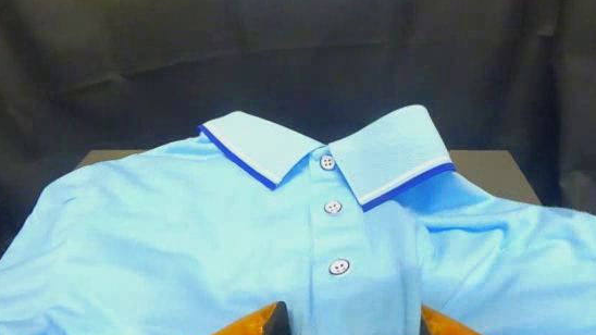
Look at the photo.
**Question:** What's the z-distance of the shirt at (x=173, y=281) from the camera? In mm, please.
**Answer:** 147 mm

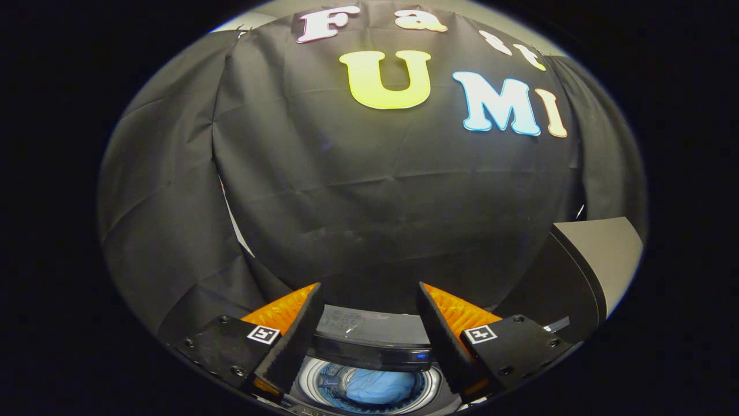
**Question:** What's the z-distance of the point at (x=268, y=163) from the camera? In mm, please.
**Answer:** 516 mm

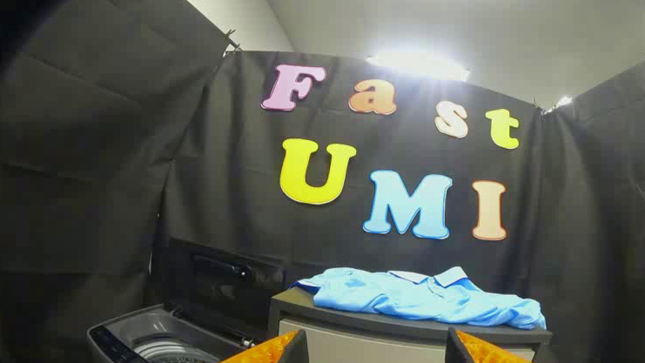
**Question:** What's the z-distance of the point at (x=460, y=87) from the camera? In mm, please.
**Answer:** 1249 mm

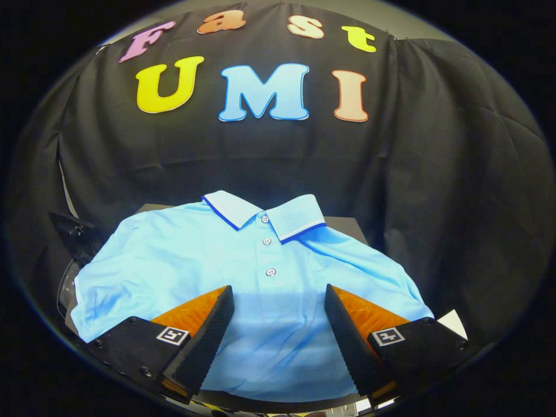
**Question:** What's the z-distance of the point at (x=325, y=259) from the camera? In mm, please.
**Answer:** 158 mm

